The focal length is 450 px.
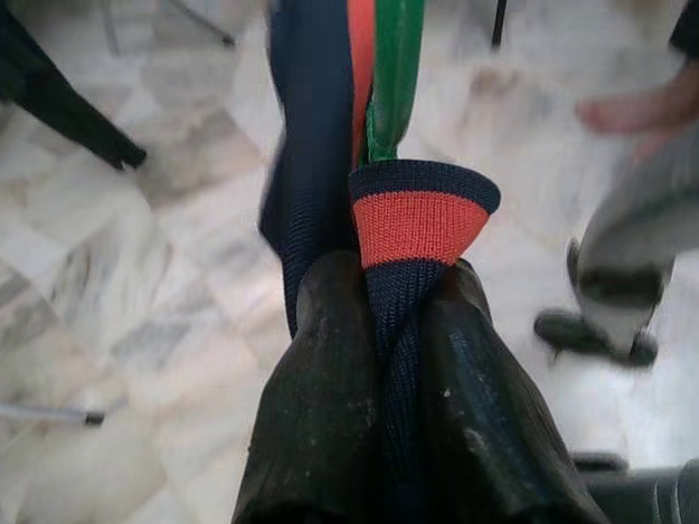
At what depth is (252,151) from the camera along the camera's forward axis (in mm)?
1119

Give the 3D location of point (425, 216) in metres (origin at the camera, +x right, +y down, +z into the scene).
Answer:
(0.012, -0.007, 0.072)

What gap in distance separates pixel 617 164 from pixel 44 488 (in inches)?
52.20

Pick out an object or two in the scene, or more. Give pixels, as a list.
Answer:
- green hanger [394, 60]

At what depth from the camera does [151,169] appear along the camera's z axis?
1.171 meters

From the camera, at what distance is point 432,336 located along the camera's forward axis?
0.210 feet

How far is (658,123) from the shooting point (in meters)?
0.886

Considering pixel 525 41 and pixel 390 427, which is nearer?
pixel 390 427

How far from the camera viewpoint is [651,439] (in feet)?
2.300

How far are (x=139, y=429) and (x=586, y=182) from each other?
40.59 inches

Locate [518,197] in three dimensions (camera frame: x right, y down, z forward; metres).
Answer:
(0.347, -0.133, 0.920)

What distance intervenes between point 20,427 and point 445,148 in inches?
43.50

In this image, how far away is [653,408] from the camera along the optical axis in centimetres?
71.8

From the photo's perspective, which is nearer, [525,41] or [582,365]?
[582,365]

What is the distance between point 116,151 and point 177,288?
35.9 centimetres

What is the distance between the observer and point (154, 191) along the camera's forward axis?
113.7 centimetres

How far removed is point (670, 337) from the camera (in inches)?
29.65

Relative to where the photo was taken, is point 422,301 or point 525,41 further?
point 525,41
